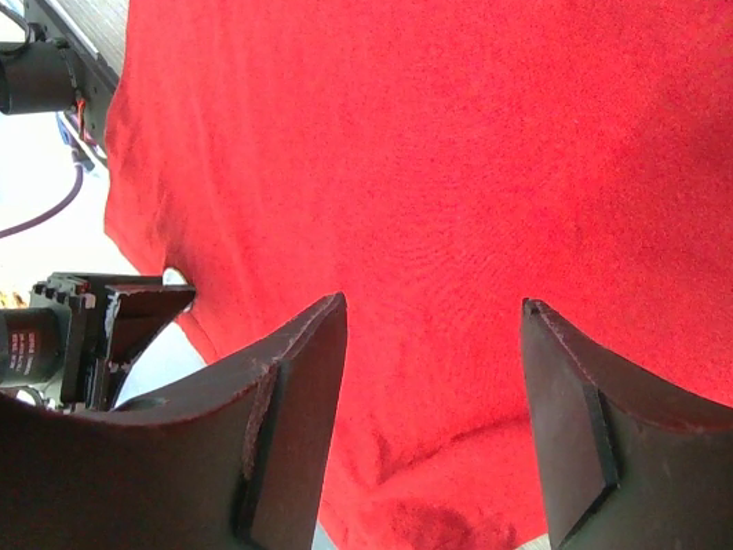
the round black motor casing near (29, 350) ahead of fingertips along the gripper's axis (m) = 0.099
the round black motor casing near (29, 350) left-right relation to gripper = left
